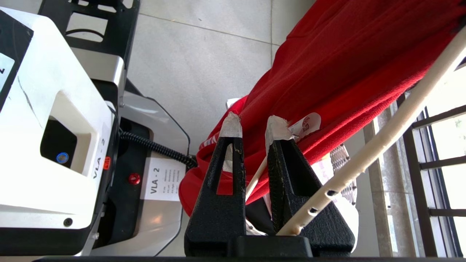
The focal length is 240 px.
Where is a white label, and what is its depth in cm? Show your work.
Position in the image: (165, 170)
Endpoints: (160, 200), (166, 158)
Span in pixels = √((166 - 160)² + (200 - 158)²) = 42 px
Real span ≈ 10.2 cm
Depth = focal length · real span / span in pixels = 240 · 10.2 / 42 = 58.3 cm
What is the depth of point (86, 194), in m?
0.32
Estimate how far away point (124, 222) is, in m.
0.54
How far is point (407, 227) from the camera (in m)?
0.69
